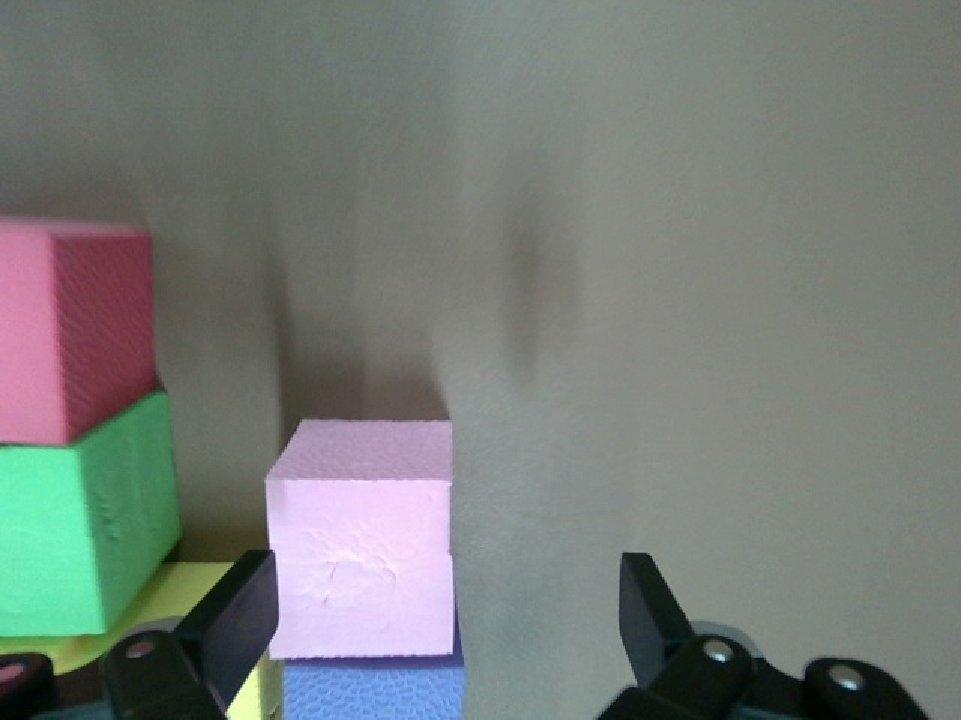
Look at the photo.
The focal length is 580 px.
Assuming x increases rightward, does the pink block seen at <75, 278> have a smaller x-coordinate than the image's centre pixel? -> yes
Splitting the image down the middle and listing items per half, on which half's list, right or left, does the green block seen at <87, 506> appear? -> left
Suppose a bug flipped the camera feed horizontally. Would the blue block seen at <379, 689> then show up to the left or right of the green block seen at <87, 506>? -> left
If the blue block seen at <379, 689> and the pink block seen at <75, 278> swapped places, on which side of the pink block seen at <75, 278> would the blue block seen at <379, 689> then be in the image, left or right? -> left
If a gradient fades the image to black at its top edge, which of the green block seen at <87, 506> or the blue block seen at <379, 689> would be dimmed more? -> the green block
